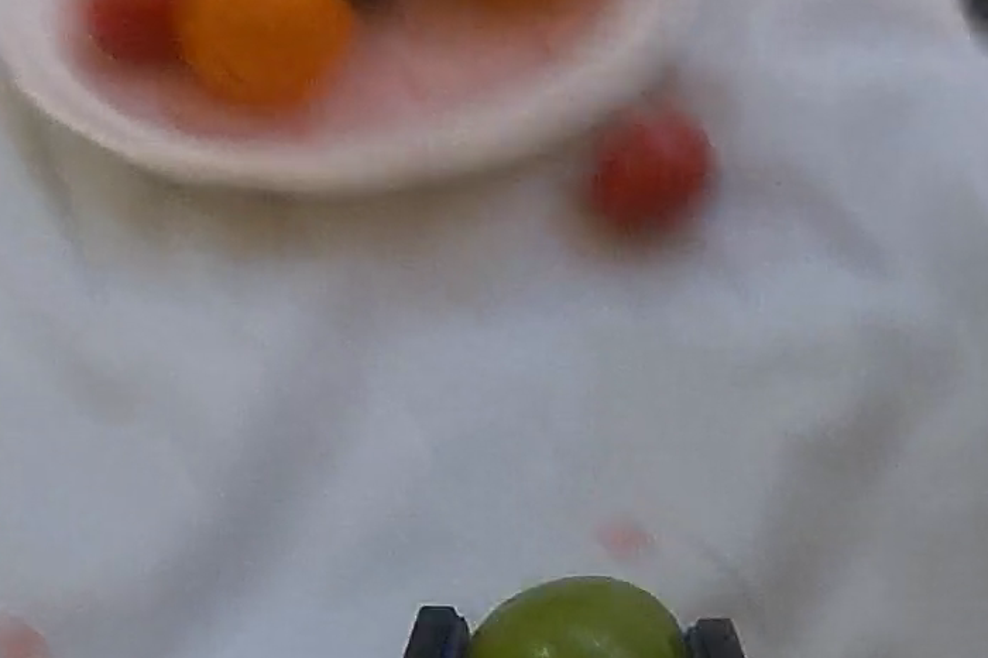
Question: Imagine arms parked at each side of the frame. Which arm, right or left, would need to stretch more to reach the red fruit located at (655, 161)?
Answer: Left.

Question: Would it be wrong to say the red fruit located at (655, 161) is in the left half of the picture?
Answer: Yes.

